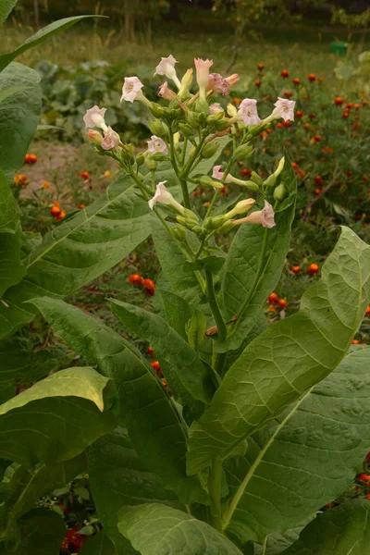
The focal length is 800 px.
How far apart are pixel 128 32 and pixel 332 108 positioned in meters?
10.4

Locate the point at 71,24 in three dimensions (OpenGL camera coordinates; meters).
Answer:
(-0.22, 0.48, -1.53)

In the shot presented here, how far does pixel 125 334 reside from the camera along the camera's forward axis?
281 cm

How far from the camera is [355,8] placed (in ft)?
87.3

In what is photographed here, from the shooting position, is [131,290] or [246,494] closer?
[246,494]

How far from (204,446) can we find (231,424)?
0.08m

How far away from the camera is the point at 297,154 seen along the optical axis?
16.1ft

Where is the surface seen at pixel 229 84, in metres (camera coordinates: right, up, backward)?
(0.08, 0.34, -1.42)

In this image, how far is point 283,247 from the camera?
53.9 inches

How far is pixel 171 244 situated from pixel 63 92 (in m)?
5.85

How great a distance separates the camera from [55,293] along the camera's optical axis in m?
1.62

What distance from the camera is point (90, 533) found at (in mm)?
2143

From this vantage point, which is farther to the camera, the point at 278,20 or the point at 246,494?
the point at 278,20

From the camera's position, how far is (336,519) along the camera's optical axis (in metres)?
1.56

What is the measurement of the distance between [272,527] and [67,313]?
0.54 m

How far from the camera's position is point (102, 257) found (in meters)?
1.62

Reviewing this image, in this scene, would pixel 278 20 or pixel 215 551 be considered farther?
pixel 278 20

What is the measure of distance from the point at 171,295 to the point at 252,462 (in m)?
0.39

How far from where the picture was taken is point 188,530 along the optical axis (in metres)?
1.30

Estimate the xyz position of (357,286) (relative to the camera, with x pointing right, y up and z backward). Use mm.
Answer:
(276, -14, -1279)

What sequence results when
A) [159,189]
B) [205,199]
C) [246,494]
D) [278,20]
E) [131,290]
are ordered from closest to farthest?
1. [159,189]
2. [246,494]
3. [131,290]
4. [205,199]
5. [278,20]

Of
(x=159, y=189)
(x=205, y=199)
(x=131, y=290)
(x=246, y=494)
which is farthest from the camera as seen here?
(x=205, y=199)

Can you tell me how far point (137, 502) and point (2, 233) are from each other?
0.58 meters
